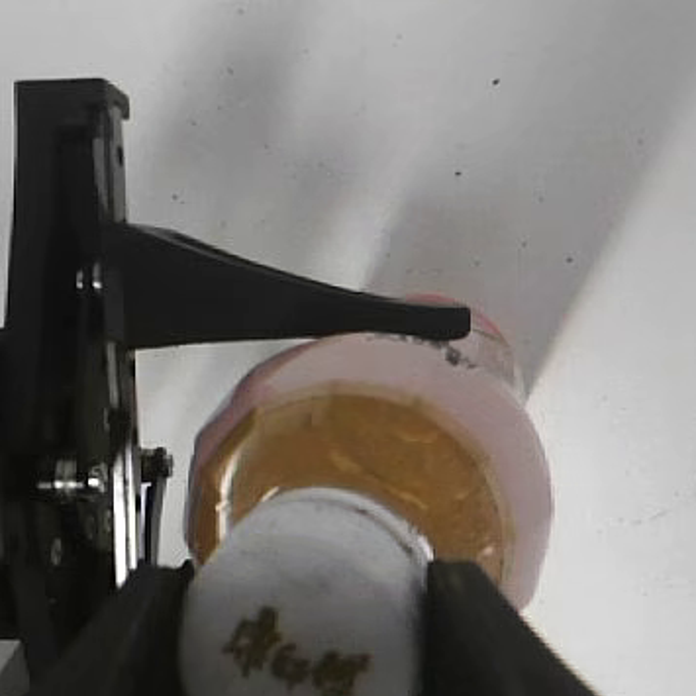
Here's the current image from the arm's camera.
<question>How far is the bottle near <371, 455> from my fingertips? Give it in mm. Answer in a sentence.</question>
<answer>It measures 26 mm.</answer>
